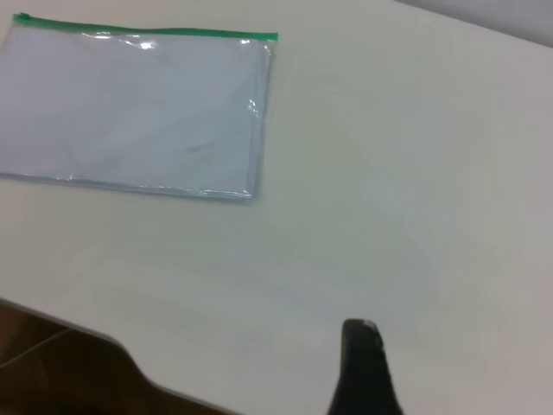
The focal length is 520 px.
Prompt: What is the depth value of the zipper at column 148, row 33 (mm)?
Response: about 636 millimetres

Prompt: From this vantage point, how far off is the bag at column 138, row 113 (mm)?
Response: about 577 millimetres

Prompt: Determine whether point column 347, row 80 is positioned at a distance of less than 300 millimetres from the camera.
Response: no

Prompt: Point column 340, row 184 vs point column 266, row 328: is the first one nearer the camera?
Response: no

